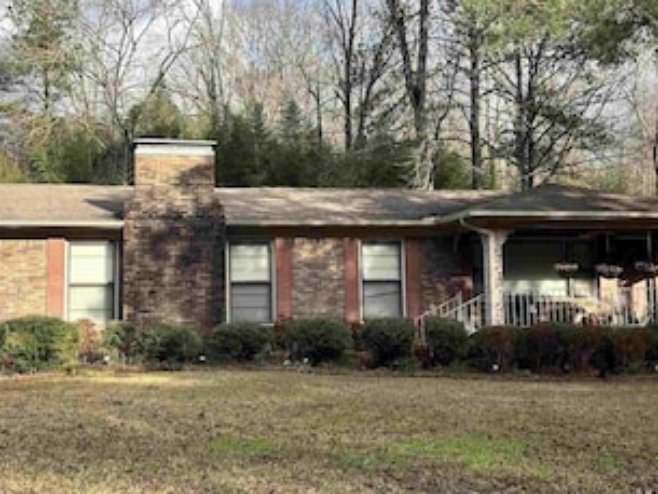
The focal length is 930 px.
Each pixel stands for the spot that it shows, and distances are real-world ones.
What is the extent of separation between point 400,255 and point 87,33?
671 inches

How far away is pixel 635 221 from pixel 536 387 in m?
5.42

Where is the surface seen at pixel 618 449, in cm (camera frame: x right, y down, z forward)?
(228, 159, 736)

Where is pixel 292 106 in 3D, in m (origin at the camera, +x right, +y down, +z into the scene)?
(-1.11, -4.28, 28.00)

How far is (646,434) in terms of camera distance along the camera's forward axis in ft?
26.6

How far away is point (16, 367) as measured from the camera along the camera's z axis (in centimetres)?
1312

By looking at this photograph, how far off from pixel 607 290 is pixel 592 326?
3756mm

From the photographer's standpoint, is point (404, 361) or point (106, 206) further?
point (106, 206)

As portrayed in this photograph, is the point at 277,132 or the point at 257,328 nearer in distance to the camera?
the point at 257,328

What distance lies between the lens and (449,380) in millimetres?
13068

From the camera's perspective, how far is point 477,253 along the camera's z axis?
57.8 ft

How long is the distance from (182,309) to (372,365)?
3.68 m

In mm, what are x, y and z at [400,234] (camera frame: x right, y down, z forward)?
(1354, -255, 17597)

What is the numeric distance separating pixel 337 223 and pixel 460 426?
8877mm

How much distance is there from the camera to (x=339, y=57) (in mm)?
31595

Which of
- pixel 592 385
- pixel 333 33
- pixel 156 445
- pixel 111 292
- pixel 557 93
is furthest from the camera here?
pixel 333 33

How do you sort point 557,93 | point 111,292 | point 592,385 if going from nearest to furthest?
point 592,385 → point 111,292 → point 557,93

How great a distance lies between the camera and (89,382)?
40.0 feet

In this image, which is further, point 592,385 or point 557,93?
point 557,93

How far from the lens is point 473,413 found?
9.38m

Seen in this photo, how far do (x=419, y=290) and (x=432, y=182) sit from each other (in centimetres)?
961

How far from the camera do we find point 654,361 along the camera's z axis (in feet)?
45.9

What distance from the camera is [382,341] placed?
14263 millimetres
